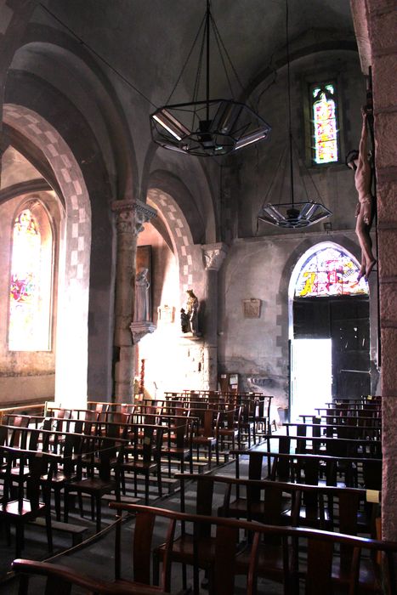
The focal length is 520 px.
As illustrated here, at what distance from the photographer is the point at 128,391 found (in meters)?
10.9

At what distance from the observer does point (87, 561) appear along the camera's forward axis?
4004mm

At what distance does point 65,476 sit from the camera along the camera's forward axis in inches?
197

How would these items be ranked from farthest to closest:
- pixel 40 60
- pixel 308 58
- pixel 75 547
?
1. pixel 308 58
2. pixel 40 60
3. pixel 75 547

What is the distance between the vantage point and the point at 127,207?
1110 centimetres

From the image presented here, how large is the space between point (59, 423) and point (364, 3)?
5.58 metres

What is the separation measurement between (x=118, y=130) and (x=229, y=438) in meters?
6.74

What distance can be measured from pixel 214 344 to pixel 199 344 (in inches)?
18.6

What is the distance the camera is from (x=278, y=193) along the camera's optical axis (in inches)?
624

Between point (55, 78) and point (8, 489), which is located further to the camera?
point (55, 78)

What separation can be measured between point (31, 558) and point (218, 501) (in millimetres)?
2438

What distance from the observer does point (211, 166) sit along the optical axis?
51.9ft

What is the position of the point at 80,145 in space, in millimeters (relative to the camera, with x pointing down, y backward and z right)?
(-3155, -10734, -2457)

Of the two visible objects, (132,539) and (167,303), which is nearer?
(132,539)

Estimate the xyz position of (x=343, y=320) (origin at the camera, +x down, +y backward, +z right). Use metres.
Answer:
(0.66, -15.10, 4.23)

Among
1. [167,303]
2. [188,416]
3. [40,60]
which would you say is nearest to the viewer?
[188,416]

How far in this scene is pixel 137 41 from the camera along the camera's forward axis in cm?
1095

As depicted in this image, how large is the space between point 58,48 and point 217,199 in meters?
7.64

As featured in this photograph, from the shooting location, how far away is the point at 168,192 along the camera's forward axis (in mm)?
14953

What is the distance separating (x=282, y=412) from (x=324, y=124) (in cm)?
872

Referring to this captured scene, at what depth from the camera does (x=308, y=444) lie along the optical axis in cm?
997

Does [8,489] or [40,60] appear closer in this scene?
[8,489]

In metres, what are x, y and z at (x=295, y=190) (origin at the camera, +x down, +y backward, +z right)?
(-3.24, -15.66, 2.94)
